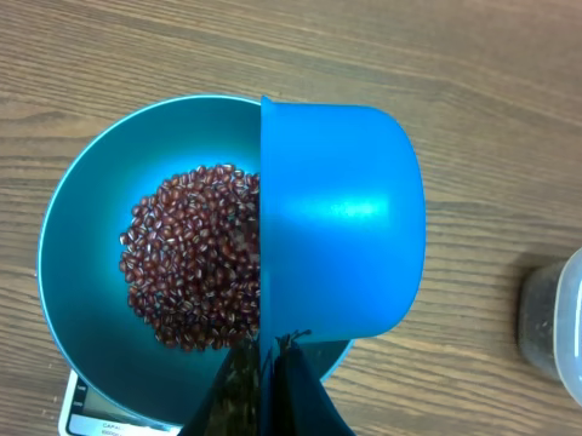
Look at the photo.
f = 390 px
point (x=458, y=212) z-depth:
32.7 cm
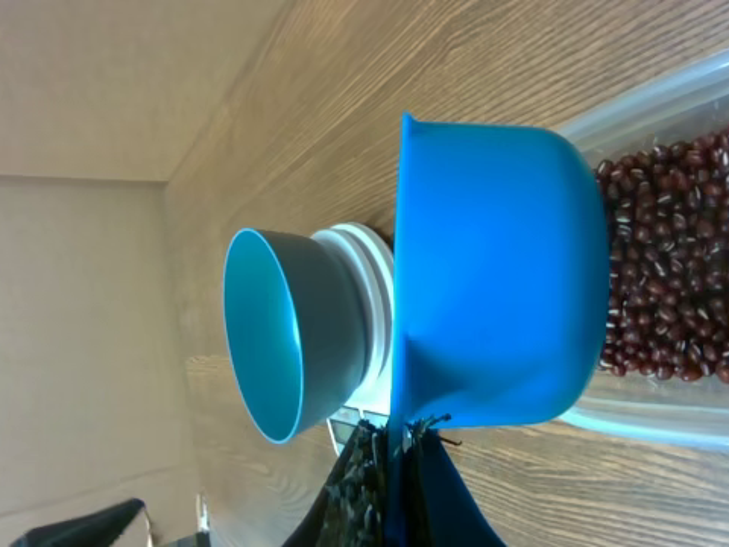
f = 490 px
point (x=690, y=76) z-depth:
13.9 cm
